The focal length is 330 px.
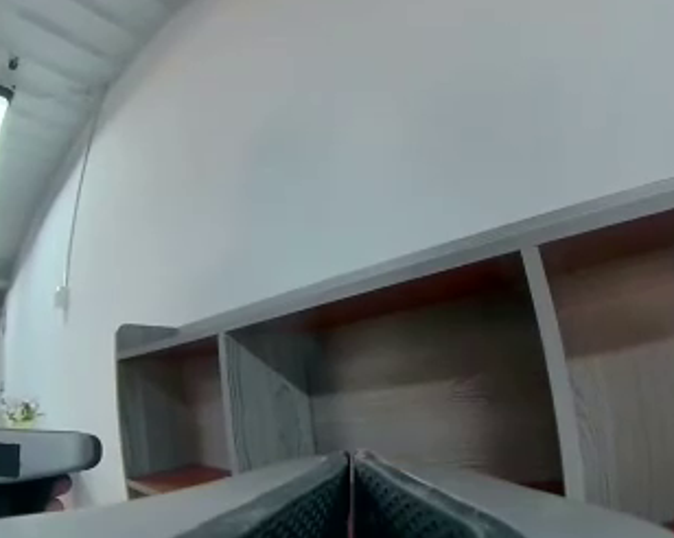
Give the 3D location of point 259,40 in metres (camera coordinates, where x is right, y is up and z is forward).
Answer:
(-0.191, 0.551, 0.714)

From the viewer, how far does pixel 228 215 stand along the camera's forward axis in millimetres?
615

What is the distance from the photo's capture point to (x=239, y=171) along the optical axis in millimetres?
625

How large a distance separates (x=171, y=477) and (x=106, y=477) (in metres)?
0.63

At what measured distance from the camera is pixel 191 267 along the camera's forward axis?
653 mm

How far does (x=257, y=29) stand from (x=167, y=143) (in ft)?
1.27

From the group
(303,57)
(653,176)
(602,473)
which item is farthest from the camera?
(303,57)

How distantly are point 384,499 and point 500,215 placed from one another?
332 mm

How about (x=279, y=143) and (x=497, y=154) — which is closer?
(x=497, y=154)

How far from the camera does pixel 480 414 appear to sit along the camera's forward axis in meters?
0.30

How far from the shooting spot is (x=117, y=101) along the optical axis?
136.5cm

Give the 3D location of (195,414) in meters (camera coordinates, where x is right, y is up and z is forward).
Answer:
(-0.265, -0.265, 0.555)

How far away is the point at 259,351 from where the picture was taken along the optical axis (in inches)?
15.06

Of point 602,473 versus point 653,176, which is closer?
point 602,473

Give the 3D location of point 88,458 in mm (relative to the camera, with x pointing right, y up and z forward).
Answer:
(-161, -117, 165)

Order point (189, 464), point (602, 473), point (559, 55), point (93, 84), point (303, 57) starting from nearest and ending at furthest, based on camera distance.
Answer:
point (602, 473), point (559, 55), point (189, 464), point (303, 57), point (93, 84)

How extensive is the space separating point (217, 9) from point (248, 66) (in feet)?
1.62

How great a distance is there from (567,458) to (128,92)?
180.7 cm

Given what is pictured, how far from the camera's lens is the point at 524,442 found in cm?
27.3

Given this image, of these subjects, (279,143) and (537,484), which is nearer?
(537,484)

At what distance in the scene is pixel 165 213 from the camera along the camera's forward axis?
0.77 meters

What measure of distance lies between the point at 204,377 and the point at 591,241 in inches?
23.41

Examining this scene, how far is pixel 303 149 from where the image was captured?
53.5cm
